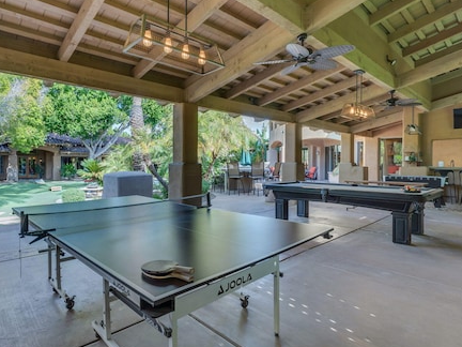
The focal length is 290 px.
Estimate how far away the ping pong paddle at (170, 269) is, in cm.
143.9
